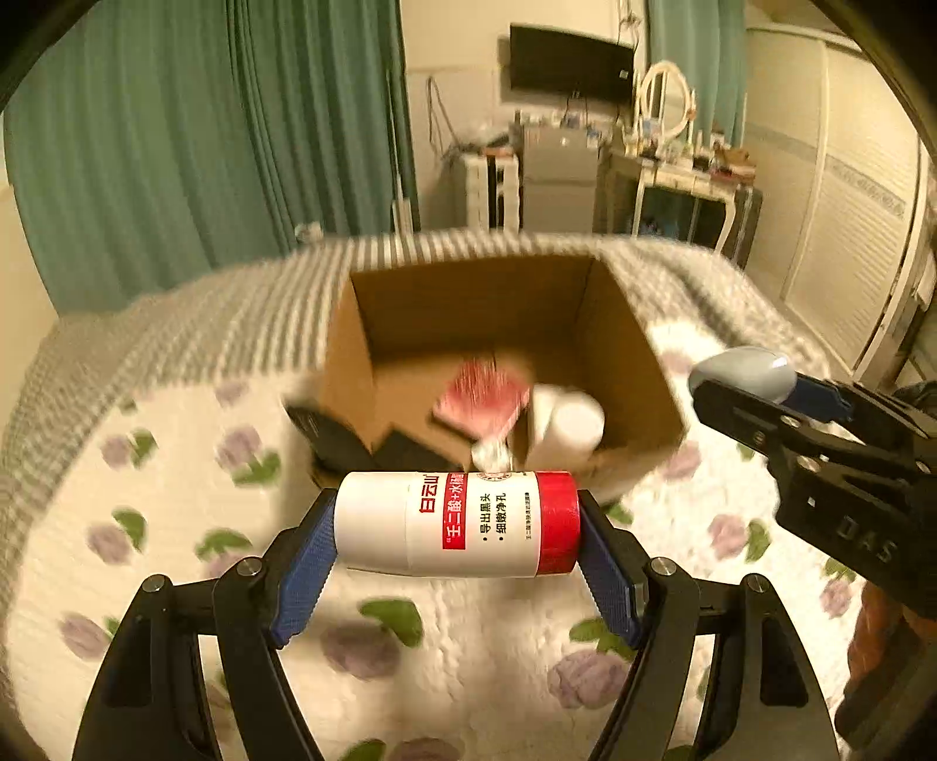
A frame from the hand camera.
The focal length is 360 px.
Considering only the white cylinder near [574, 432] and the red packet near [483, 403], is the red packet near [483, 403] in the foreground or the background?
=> the background
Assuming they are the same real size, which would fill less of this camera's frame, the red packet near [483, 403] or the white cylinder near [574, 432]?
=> the red packet
